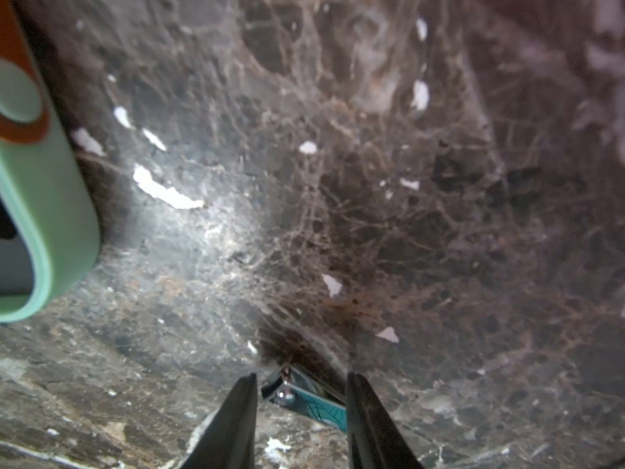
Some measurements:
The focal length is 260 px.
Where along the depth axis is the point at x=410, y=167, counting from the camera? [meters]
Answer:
0.072
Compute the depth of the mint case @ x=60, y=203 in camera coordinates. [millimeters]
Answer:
65
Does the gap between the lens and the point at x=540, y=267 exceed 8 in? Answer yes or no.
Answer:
No.
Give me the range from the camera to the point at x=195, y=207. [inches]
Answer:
3.0
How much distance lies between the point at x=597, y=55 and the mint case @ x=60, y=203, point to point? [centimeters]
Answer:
13.2
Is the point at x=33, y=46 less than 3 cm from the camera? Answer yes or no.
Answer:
No.
